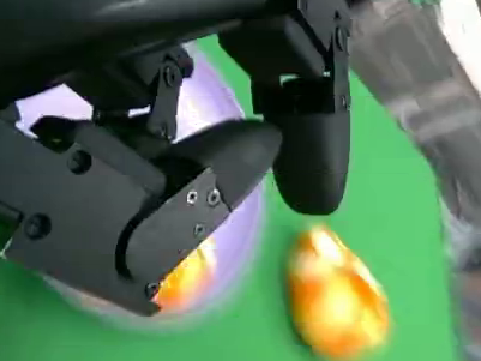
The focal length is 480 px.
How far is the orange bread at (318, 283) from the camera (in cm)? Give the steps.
Physical span ~ 10.0 cm
Edges: (291, 246), (370, 352)
Apparent span = sqrt((370 - 291)**2 + (352 - 246)**2) = 132 px
Depth = focal length * physical span / apparent span = 480 * 10.0 / 132 = 36.4 cm
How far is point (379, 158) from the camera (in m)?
0.629
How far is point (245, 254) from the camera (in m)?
0.331
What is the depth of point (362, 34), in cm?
120.3
